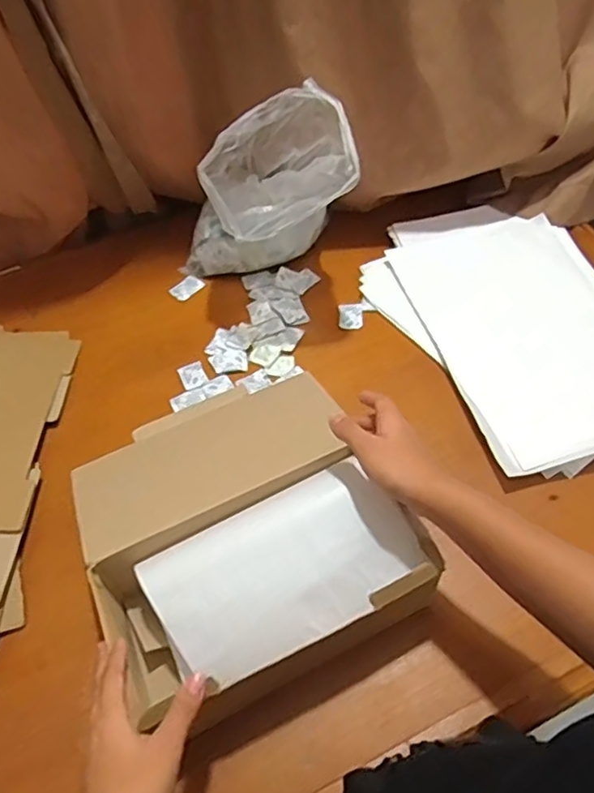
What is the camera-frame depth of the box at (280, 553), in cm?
57.9
